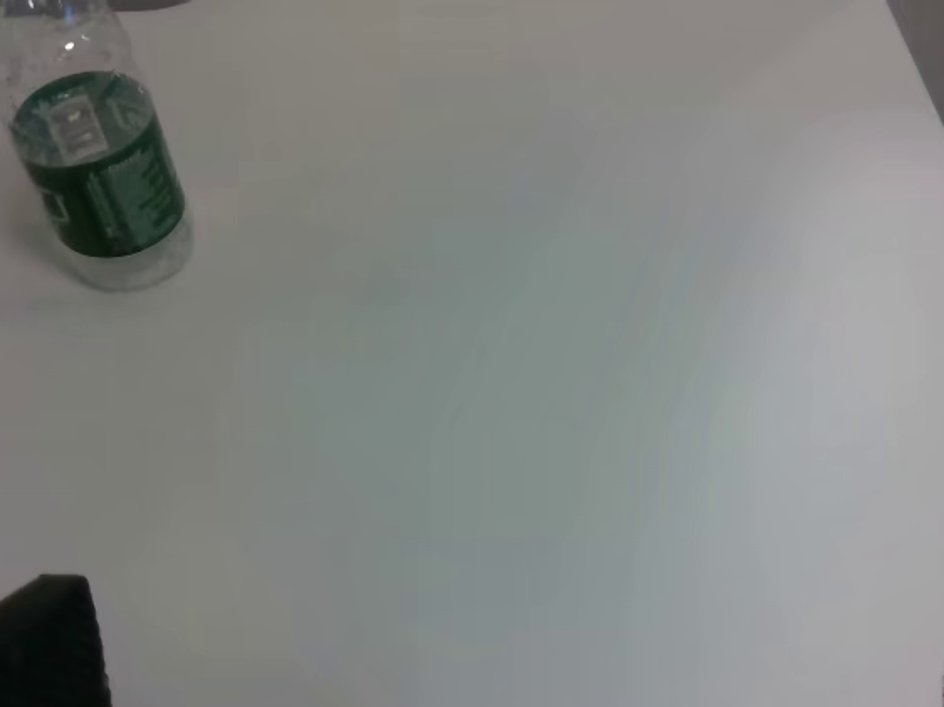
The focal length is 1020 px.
How far are you from the bottle @ <76, 109>? Measure from the fingertips. I need it in centimetres. No need to be exact.
Answer: 32 centimetres.
